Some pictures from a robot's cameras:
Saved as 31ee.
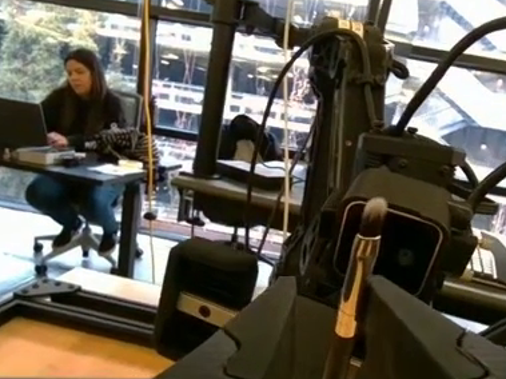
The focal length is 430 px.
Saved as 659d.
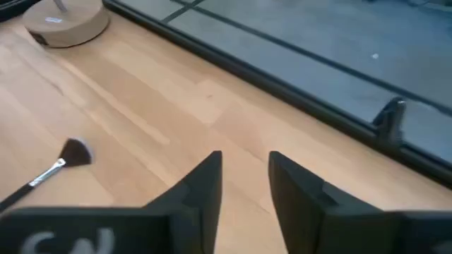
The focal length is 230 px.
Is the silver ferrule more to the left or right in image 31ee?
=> right
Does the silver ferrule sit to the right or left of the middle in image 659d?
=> left
